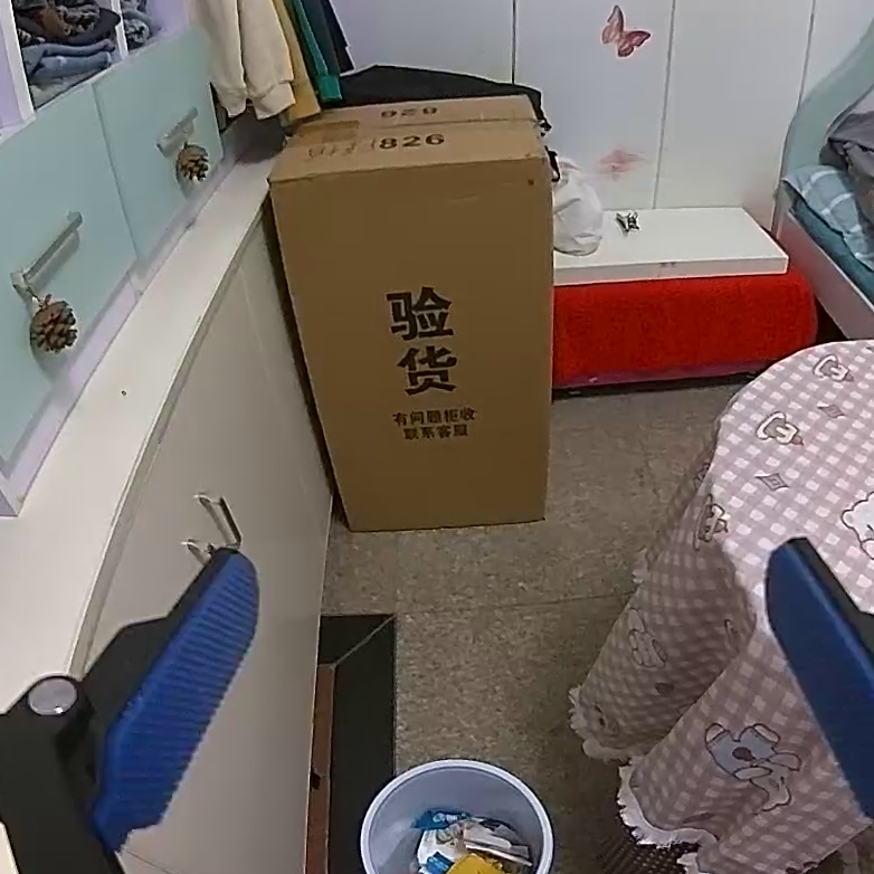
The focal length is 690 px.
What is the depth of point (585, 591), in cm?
134.5
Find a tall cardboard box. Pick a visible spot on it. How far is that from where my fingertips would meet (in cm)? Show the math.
Where the fingertips would meet: at (507, 545), depth: about 13.1 cm
Tall cardboard box: at (412, 215), depth: about 103.2 cm
Forward = object depth - fingertip depth = 103.2 - 13.1 = 90.1 cm
Right of the fingertips: about -14.6 cm
Down from the fingertips: about -26.5 cm
Total distance = sqrt(forward^2 + right^2 + down^2) = sqrt(90.1^2 + (-14.6)^2 + (-26.5)^2) = 95.0 cm
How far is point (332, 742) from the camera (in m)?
1.079
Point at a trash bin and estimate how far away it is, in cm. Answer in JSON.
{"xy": [462, 785], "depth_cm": 85.2}
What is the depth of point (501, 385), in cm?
126.9
